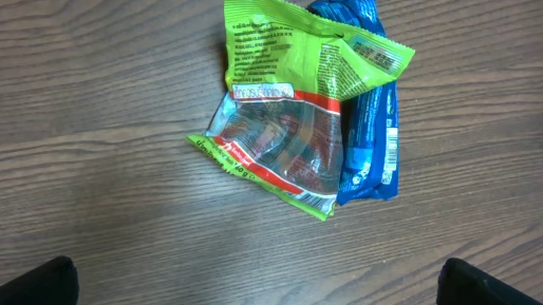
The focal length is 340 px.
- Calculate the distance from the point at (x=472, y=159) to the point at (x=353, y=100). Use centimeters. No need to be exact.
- Around 15 centimeters.
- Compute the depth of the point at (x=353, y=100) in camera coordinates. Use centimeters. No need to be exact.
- Around 29 centimeters.
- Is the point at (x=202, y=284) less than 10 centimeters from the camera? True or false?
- False.
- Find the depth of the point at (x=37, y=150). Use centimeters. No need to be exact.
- Around 26 centimeters.
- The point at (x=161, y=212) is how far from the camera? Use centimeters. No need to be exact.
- Around 28 centimeters.
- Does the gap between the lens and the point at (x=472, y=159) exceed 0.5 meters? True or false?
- False.
